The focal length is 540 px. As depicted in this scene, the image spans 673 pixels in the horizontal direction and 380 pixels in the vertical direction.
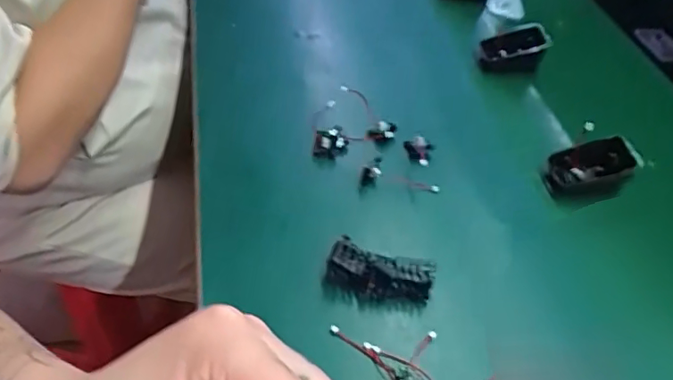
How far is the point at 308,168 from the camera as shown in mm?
969

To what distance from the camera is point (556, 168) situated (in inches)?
20.42

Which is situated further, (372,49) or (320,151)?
(372,49)

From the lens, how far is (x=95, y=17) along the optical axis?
45.5 centimetres

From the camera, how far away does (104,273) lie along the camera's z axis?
2.142 ft

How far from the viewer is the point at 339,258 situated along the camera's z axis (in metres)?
0.39

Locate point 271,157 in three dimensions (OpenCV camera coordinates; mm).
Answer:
(-125, -62, 1029)

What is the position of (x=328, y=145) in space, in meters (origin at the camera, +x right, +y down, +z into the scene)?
(-0.008, -0.041, 0.488)

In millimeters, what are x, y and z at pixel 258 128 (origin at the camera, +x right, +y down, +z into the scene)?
(-148, -116, 1008)

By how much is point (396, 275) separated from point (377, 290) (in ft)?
0.06

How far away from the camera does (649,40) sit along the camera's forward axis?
2.312ft

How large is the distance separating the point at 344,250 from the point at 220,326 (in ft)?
0.74

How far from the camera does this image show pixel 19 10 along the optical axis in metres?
0.44

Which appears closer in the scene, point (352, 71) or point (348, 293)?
point (348, 293)

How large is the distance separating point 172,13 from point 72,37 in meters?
0.22

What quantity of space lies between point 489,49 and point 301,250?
656 mm

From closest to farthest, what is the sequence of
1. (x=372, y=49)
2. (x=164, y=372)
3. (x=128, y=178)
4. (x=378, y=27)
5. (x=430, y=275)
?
(x=164, y=372) < (x=430, y=275) < (x=128, y=178) < (x=378, y=27) < (x=372, y=49)

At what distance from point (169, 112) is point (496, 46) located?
39.2 cm

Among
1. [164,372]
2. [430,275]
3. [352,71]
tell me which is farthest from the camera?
[352,71]

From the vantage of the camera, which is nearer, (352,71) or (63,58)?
(63,58)

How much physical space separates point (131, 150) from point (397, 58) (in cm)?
37.4

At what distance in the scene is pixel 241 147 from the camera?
1079 millimetres

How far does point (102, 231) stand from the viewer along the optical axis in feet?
2.06
